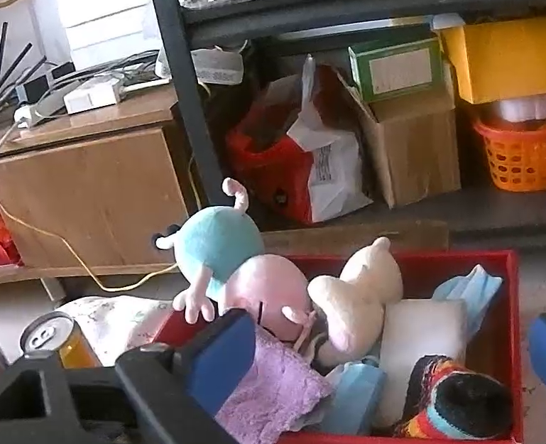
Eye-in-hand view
In this image, which is closer: the spot at 161,176 or the spot at 68,72?
The spot at 161,176.

I'd like the distance from the camera to the spot at 275,393. Give it in metres.
0.338 m.

dist the spot at 275,393 to the spot at 338,271 in metres?
0.144 m.

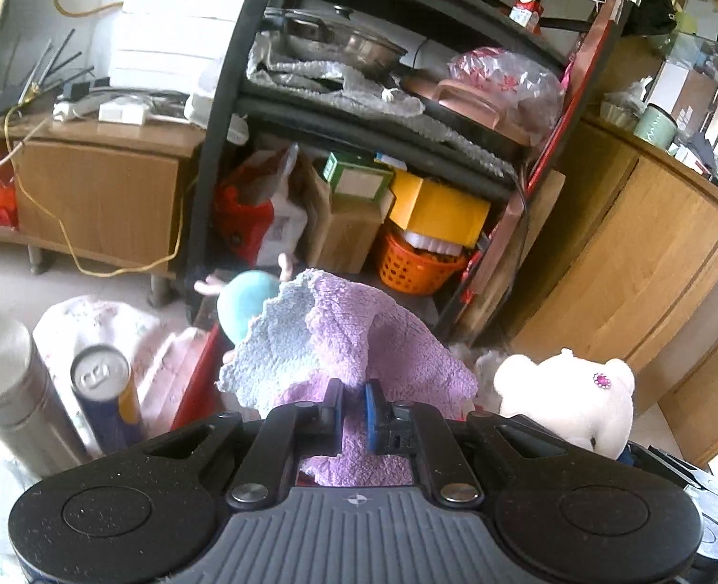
In this image, which is closer: the spot at 401,25 or the spot at 246,325?
The spot at 246,325.

I'd like the distance from the camera to the spot at 216,205. Give it in metres.
0.621 m.

dist the spot at 614,409 to the spot at 379,177 in metres?
0.670 m.

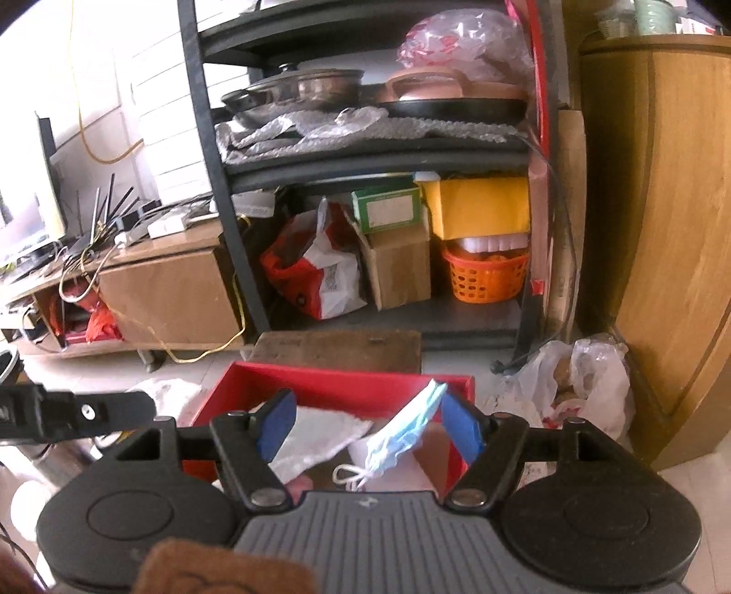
In this image, which is closer: the spot at 368,276 or the spot at 230,448?
The spot at 230,448.

I'd like the distance from the camera to the spot at 627,247. Give it in metres.
0.557 m.

dist the spot at 368,276 to the spot at 627,247 in metres?
0.584 m.

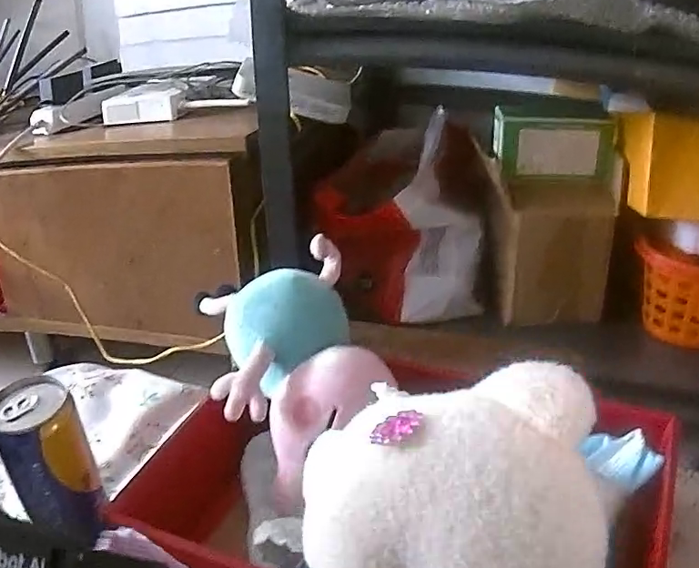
In this image, which is closer: the spot at 226,468 or the spot at 516,551?
The spot at 516,551.

I'd like the distance from the camera to the spot at 620,175. Give it in metres.
0.735 m.

dist the spot at 497,462 to the spot at 226,468 in metres?
0.352 m.

